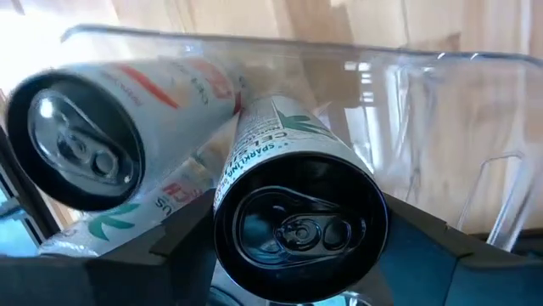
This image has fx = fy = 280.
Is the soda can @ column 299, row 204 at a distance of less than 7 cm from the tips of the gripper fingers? Yes.
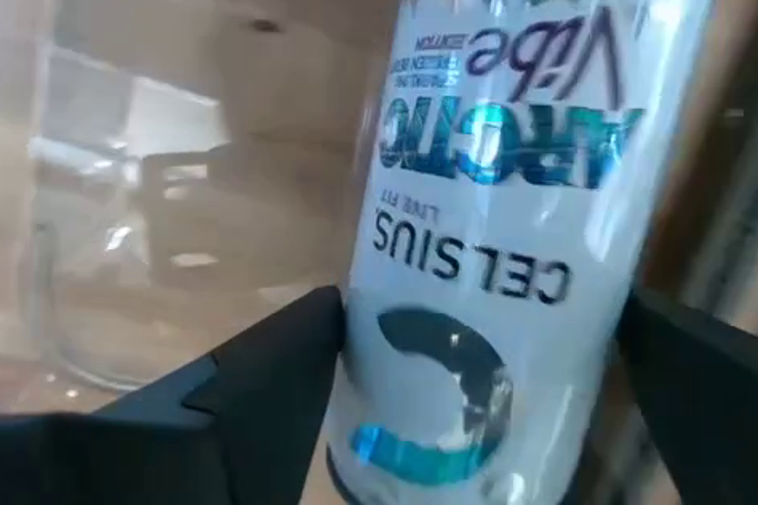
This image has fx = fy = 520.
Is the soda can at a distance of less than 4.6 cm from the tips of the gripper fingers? Yes.
